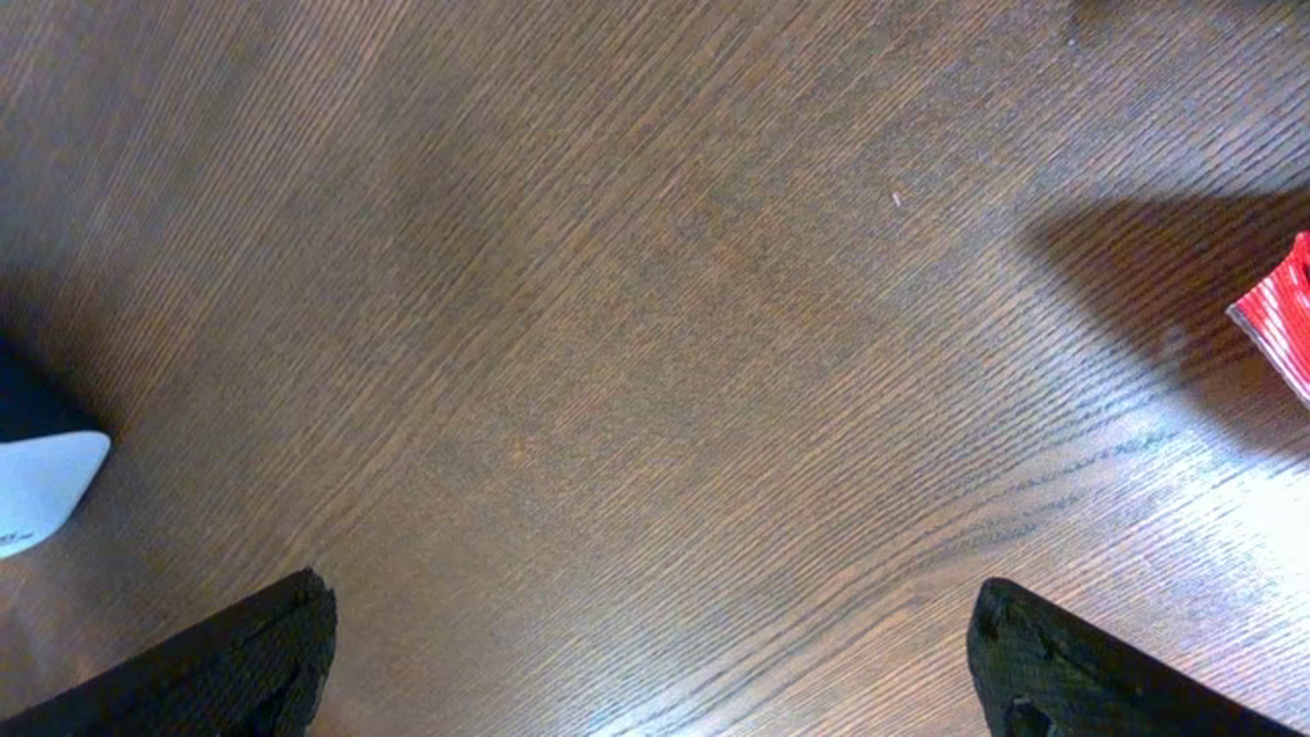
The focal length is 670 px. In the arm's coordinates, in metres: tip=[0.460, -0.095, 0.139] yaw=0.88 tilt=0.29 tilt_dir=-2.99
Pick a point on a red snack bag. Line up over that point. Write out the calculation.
Red snack bag: pixel (1272, 310)
Where the gripper would land: (739, 371)
Error right in the image ≈ 0.127 m
Error up in the image ≈ 0.033 m
Image right, in the arm's axes = (cos(yaw), sin(yaw)) = (cos(0.88), sin(0.88)) = (0.637, 0.771)
Image up, in the arm's axes = (-sin(yaw), cos(yaw)) = (-0.771, 0.637)
Move = error right × image right + error up × image up = 0.127 × (0.637, 0.771) + 0.033 × (-0.771, 0.637) = (0.055, 0.119) m
Goal = tip + move = (0.460, -0.095) + (0.055, 0.119) = (0.515, 0.024) m
Length of the move = √(0.055² + 0.119²) = 0.131 m
Lined up before the move (within 0.02 m)? 0.131 ≥ 0.02, so no
